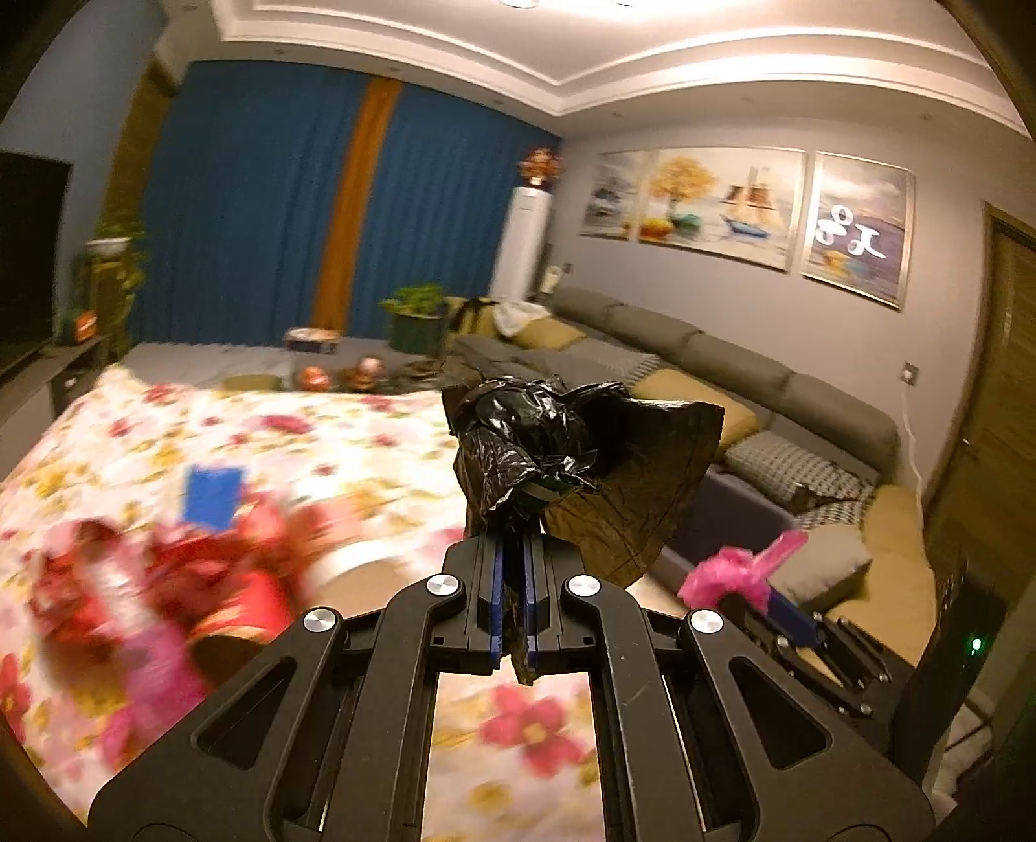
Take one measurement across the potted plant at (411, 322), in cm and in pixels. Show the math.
Actual size ≈ 20.6 cm
Edges: (390, 325), (444, 318)
Size in pixels = √((444 - 390)² + (325 - 318)²) = 54 px
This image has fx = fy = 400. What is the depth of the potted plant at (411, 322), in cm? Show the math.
Depth = focal length × actual size / size in pixels = 400 × 20.6 / 54 = 152.6 cm
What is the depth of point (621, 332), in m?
2.455
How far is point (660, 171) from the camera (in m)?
2.327
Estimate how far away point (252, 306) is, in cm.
255.3
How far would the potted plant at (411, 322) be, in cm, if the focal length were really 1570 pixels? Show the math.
Depth = focal length × actual size / size in pixels = 1570 × 20.6 / 54 = 598.9 cm
